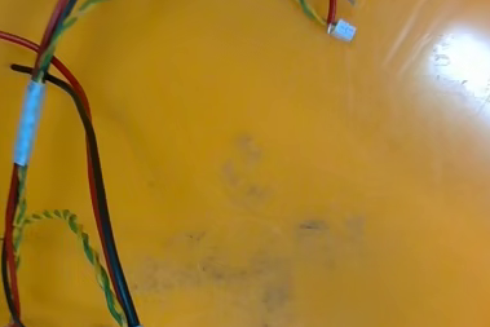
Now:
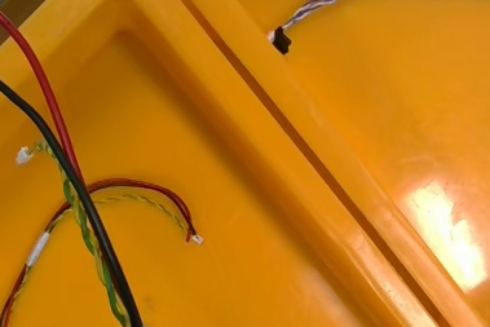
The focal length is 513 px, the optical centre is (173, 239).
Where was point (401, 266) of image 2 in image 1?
out of view
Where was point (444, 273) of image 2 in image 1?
out of view
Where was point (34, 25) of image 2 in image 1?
out of view
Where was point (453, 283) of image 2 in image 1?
out of view
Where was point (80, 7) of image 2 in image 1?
out of view
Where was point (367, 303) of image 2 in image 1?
out of view
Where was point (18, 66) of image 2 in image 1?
out of view
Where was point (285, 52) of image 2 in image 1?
out of view
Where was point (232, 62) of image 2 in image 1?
out of view
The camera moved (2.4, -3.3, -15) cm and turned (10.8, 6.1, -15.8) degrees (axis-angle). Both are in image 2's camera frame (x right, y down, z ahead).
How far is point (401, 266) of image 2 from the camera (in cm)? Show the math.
Same point in image 1: out of view, so can't triangulate
Estimated depth ≈ 24.9 cm
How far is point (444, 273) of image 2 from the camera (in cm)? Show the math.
Same point in image 1: out of view, so can't triangulate
Estimated depth ≈ 25.1 cm
